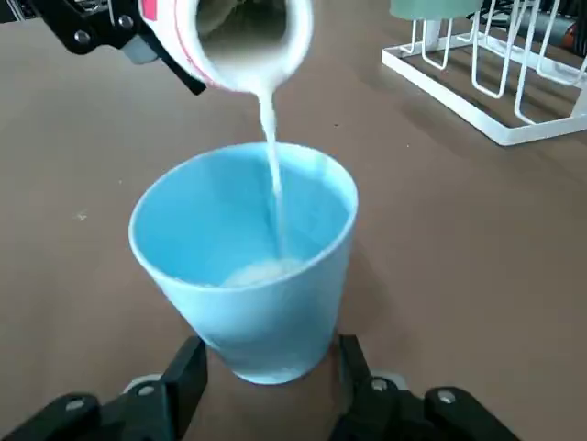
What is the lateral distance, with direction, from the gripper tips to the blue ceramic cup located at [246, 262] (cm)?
left 1.5
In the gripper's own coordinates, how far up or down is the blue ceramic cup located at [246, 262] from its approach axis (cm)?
up 3.3
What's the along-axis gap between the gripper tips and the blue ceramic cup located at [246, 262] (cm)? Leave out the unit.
2.2
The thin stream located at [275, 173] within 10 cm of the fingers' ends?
Yes
